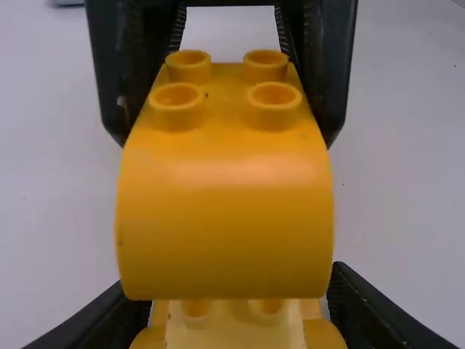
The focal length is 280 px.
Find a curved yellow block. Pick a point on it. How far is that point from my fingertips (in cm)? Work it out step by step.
Where the fingertips would meet: pixel (240, 280), depth ≈ 9.5 cm
Curved yellow block: pixel (226, 219), depth ≈ 4.2 cm
Ahead = object depth - fingertip depth = 4.2 - 9.5 = -5.3 cm
Right of the fingertips ≈ -0.2 cm
Down from the fingertips ≈ -2.8 cm
Distance = sqrt(ahead^2 + right^2 + down^2) = sqrt((-5.3)^2 + (-0.2)^2 + (-2.8)^2) = 6.0 cm
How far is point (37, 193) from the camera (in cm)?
14.7
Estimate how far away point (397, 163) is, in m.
0.152
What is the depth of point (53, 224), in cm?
13.3
